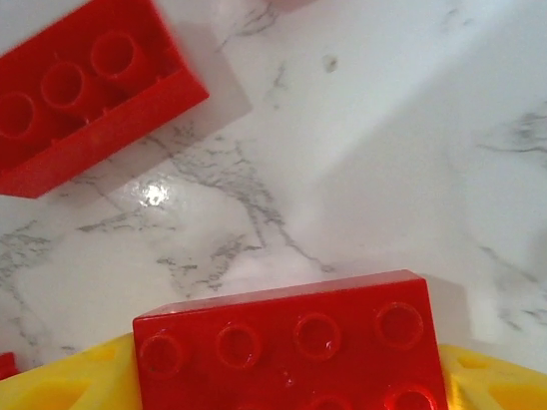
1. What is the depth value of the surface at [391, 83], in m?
Around 0.113 metres.
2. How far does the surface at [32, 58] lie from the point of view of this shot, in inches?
Approximately 4.3 inches.
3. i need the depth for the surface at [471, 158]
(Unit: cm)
About 10.7 centimetres.
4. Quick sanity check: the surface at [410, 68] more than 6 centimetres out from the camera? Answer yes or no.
yes
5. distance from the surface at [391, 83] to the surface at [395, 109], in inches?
Best guess: 0.3 inches.
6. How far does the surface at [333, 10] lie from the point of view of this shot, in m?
0.118 metres.
